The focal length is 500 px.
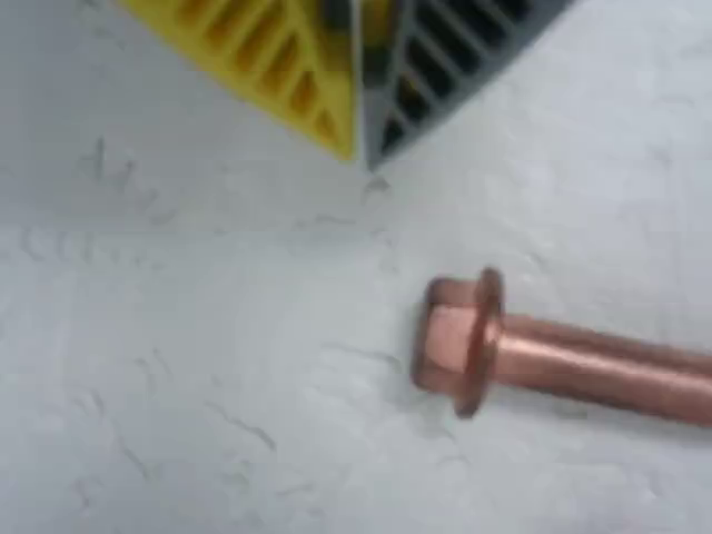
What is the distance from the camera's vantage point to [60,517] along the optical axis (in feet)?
0.469

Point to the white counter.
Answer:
[167,389]

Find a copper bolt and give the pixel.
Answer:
(534, 355)
